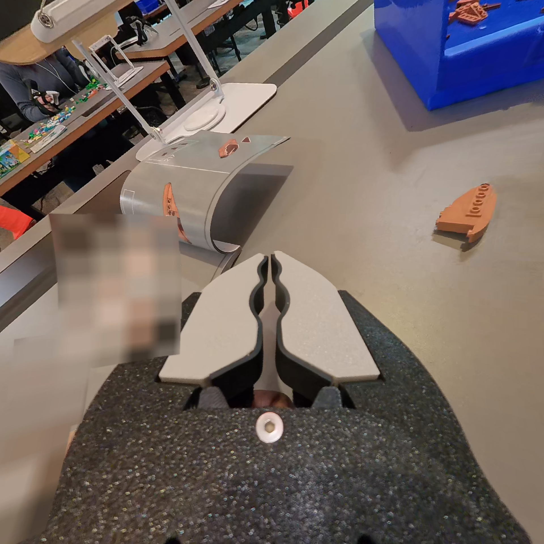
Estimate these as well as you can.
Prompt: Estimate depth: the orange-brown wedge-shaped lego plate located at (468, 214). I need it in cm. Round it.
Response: 15 cm from the camera.

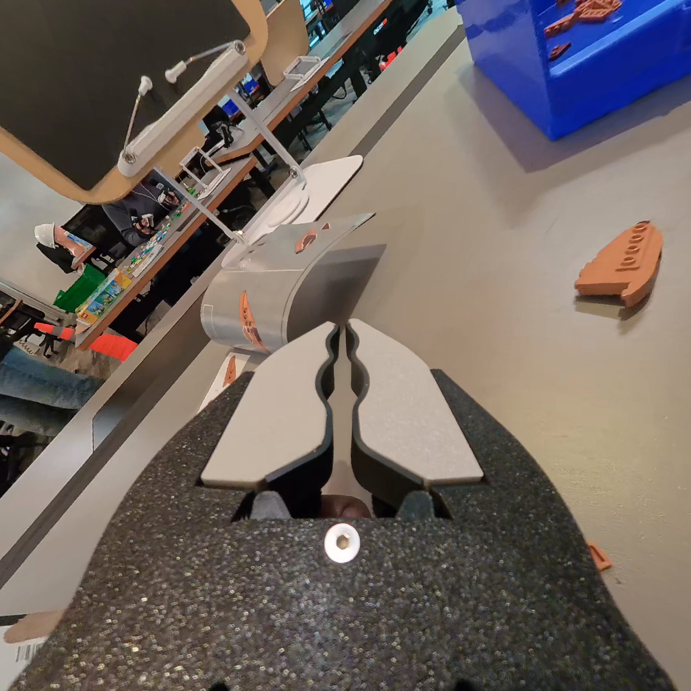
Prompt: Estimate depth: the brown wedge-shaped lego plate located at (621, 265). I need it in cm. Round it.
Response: 14 cm from the camera.

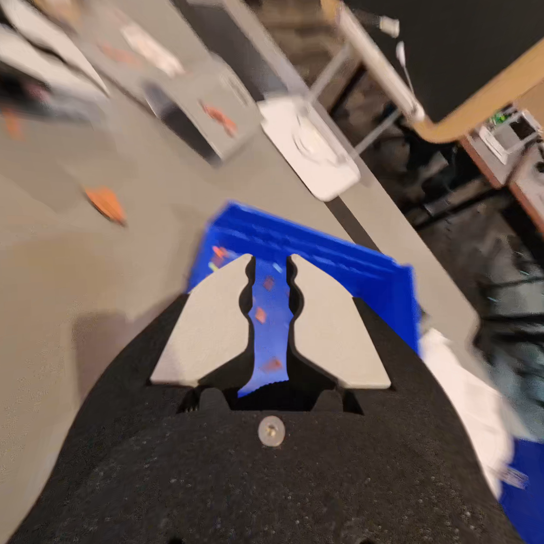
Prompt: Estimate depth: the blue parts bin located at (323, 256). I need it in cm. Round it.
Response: 33 cm from the camera.

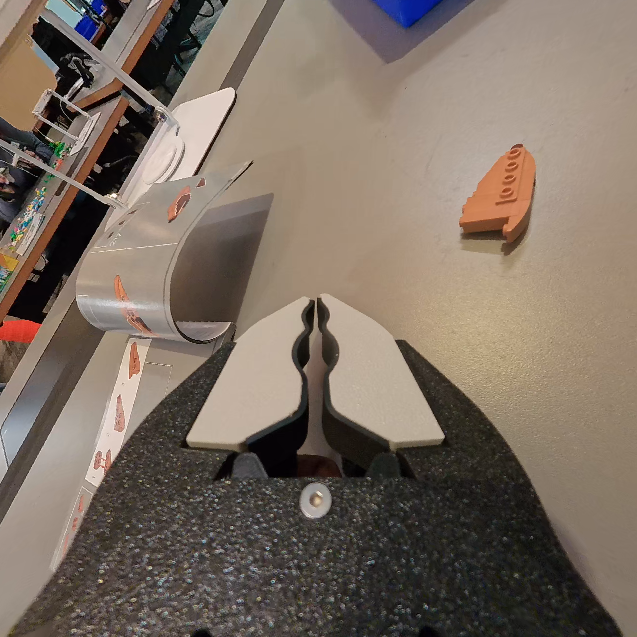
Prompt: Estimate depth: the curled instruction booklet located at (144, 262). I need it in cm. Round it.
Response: 17 cm from the camera.

